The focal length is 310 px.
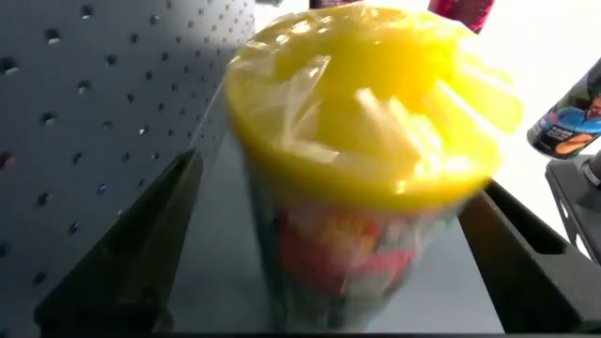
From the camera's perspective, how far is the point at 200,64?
31.0cm

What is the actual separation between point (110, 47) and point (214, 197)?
164 mm

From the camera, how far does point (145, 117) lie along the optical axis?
22.5 cm

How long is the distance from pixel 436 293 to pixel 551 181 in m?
0.411

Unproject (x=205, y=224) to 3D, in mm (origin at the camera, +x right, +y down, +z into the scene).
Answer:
(-89, 47, 288)

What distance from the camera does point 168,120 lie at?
0.851 feet

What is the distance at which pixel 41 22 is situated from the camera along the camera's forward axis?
140 millimetres

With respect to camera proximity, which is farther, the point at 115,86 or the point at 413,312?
the point at 413,312

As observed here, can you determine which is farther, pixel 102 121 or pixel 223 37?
pixel 223 37

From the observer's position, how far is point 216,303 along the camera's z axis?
9.40 inches

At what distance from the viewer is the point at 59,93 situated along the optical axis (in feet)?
0.498

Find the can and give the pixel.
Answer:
(362, 149)

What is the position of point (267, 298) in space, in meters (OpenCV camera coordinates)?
(-0.026, 0.097, 0.242)

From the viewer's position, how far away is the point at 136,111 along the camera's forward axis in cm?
21.4

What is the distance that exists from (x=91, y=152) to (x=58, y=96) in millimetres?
36

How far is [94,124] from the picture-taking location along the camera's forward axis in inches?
6.94

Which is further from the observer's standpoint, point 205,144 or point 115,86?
point 205,144

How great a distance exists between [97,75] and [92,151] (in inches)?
1.73
